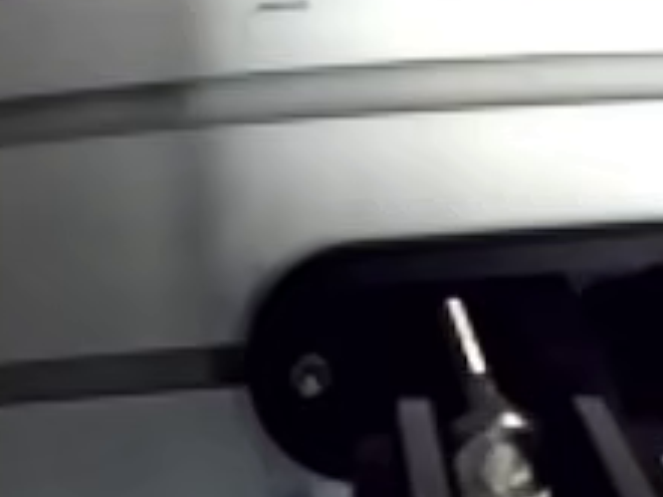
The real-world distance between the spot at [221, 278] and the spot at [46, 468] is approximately 52 millimetres.
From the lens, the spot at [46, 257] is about 212 millimetres away.
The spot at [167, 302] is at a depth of 215 millimetres.
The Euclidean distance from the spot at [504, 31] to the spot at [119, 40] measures 70 millimetres.
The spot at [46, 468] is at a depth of 220 millimetres.
